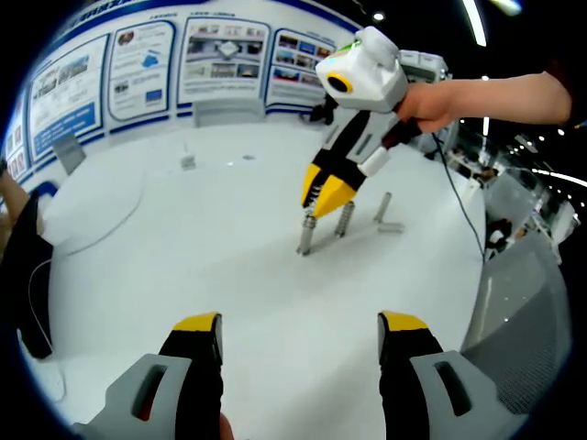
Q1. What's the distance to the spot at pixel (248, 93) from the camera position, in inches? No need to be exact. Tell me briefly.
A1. 70 inches.

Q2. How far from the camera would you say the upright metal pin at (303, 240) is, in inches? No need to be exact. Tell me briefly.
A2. Around 9 inches.

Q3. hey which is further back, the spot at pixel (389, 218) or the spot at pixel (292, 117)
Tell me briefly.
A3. The spot at pixel (292, 117) is further.

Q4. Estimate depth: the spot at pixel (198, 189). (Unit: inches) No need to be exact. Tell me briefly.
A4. Its depth is about 13 inches.

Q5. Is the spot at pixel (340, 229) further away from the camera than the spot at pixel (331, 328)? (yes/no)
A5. yes

